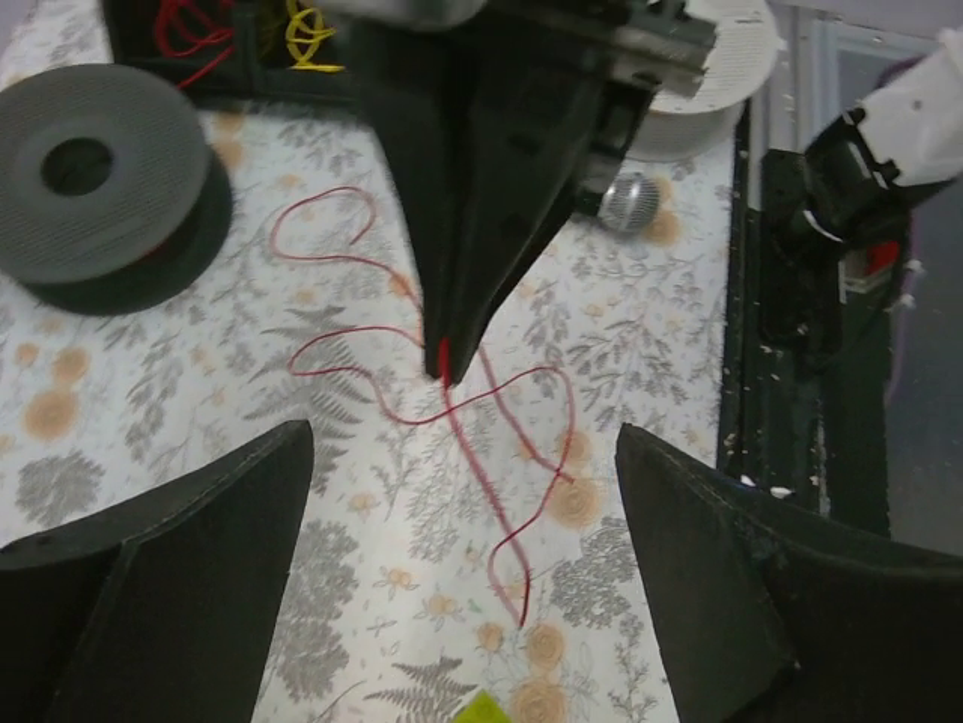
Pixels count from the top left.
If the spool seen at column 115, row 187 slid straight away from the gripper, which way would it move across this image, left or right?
left

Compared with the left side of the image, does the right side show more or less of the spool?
less

